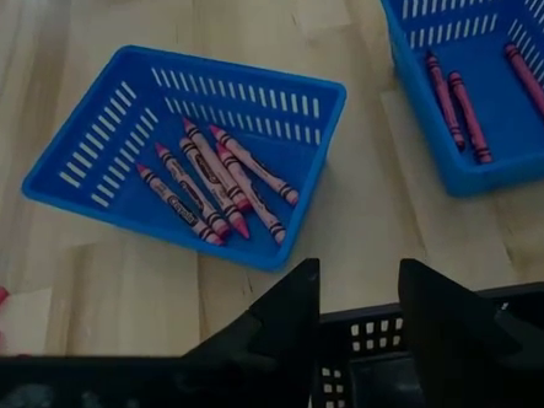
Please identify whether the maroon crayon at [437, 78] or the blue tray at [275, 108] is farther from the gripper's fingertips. The maroon crayon.
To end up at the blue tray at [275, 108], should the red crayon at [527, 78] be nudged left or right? Left.
